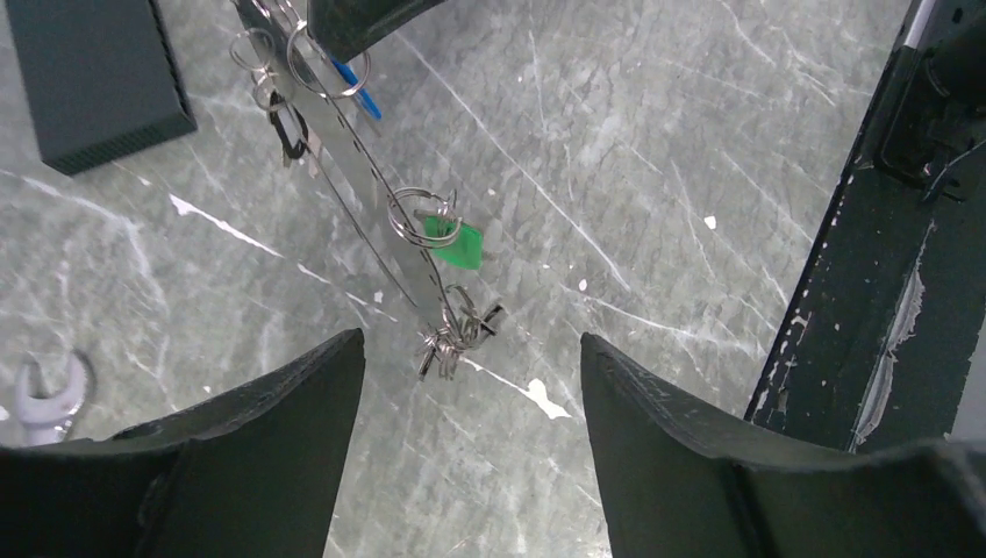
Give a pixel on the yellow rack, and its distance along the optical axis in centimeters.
I can't spot any yellow rack.
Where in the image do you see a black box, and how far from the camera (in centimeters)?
(x=99, y=70), 36.7cm
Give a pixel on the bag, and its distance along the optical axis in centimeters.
I can't tell, because I don't see any bag.
